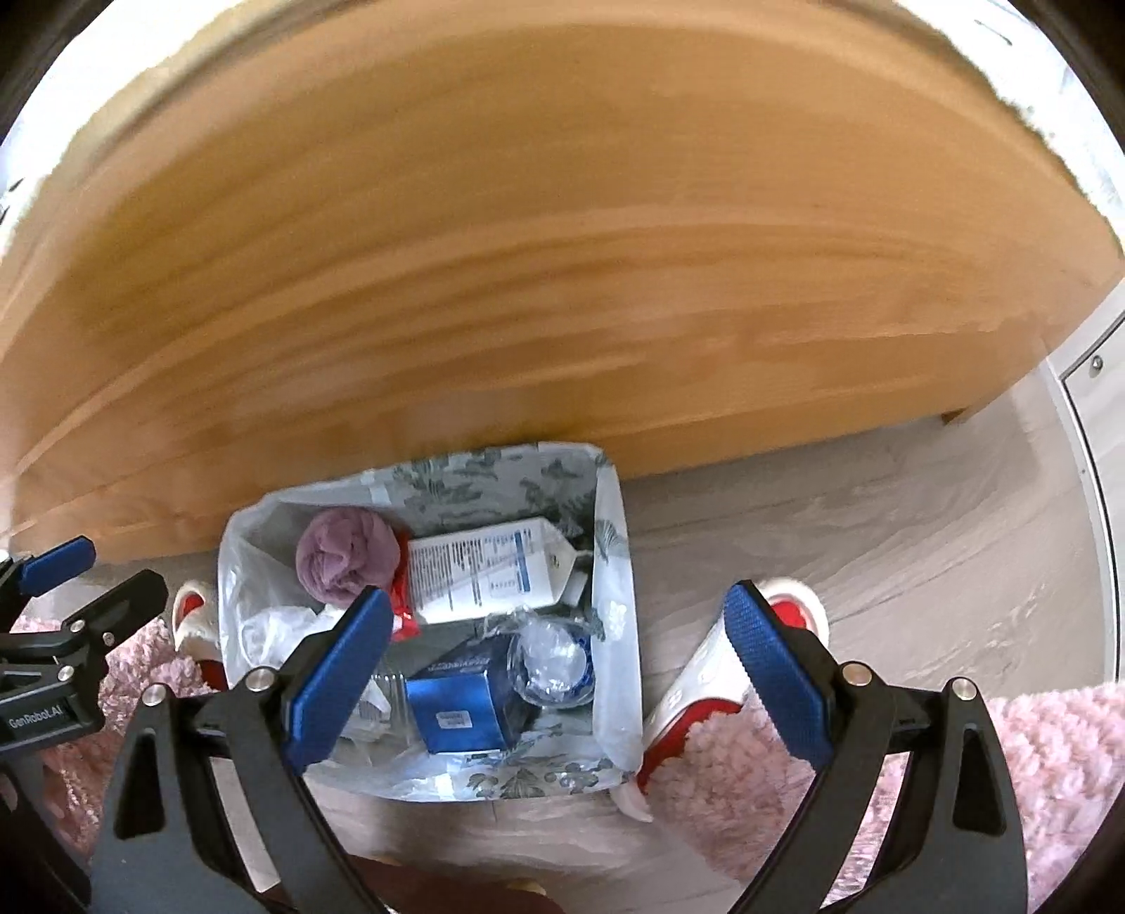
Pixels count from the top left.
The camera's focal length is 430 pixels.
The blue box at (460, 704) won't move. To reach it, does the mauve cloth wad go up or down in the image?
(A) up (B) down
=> (B)
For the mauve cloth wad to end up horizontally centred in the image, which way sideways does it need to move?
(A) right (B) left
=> (A)
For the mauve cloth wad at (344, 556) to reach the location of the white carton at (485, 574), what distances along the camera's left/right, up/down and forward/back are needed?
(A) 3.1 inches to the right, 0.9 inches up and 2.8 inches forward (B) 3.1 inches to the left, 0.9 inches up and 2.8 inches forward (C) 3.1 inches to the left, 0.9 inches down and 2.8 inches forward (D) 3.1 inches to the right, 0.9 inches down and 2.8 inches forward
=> (D)
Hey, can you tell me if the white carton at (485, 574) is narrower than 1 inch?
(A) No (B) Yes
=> (A)
